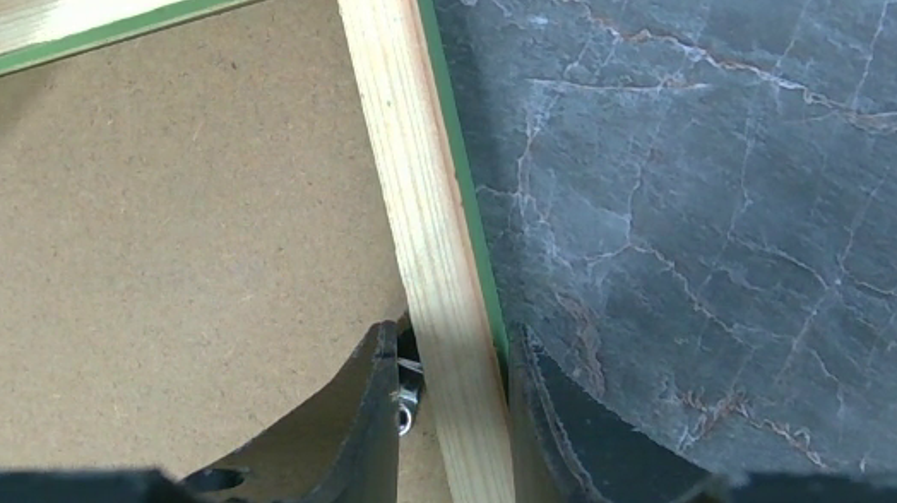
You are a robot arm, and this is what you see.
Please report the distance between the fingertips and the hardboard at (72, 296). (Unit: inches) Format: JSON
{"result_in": 4}

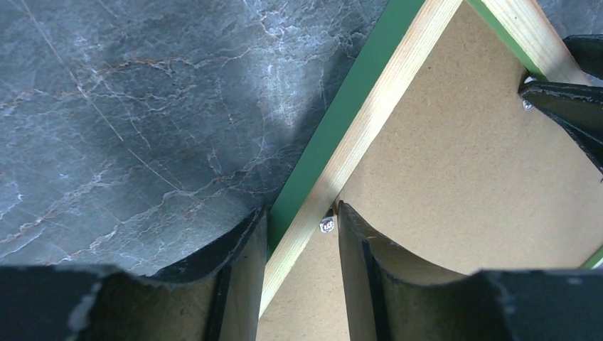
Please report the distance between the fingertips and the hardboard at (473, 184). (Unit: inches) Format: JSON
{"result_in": 5}

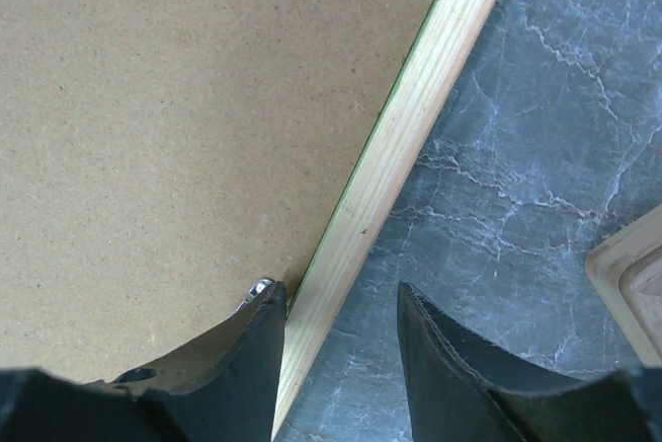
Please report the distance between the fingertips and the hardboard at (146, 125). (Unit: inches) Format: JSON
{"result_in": 3}

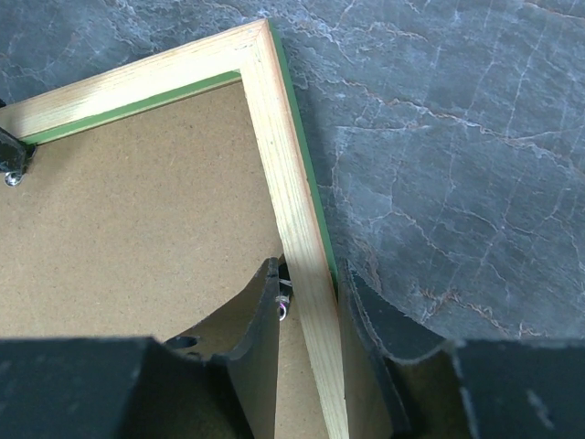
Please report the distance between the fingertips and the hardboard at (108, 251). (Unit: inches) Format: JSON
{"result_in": 4}

